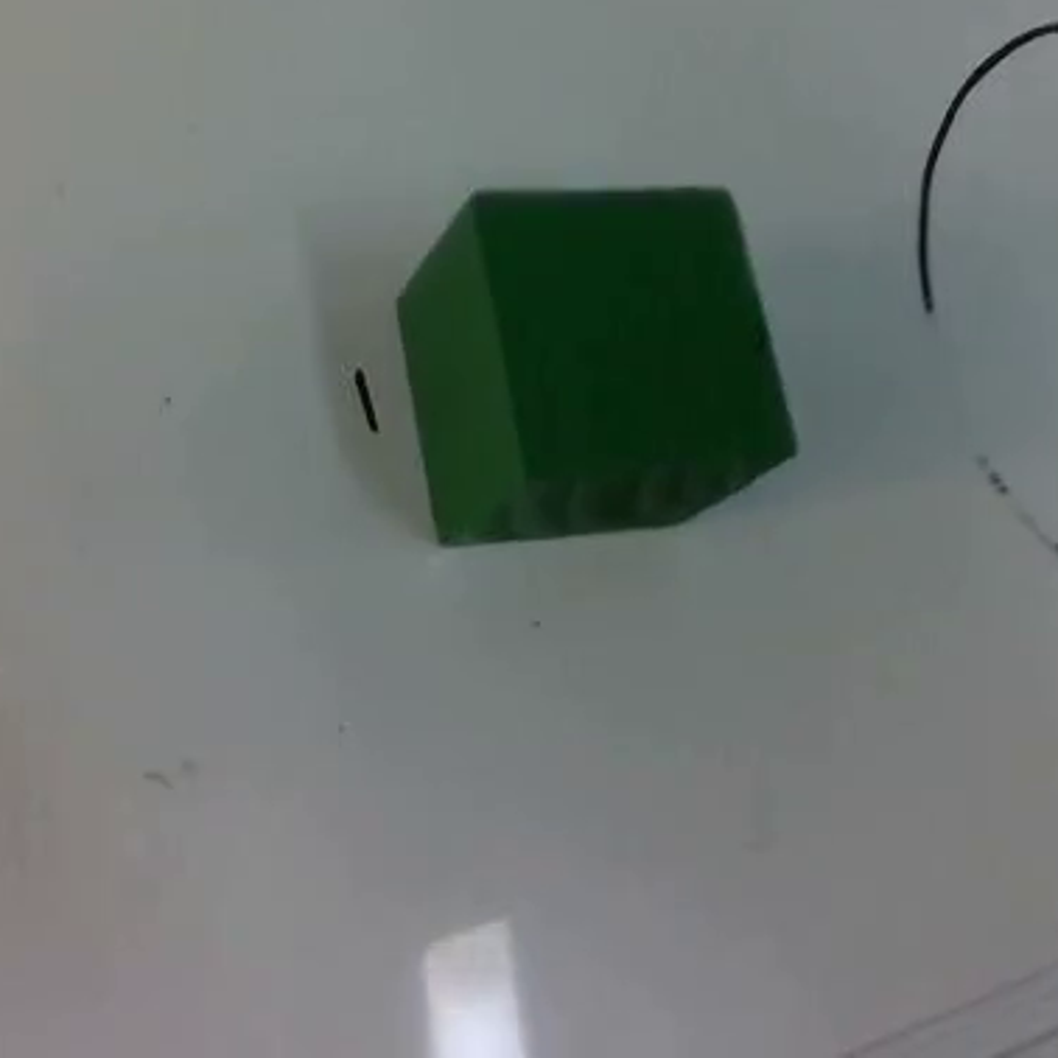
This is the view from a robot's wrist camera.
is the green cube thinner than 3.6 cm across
no
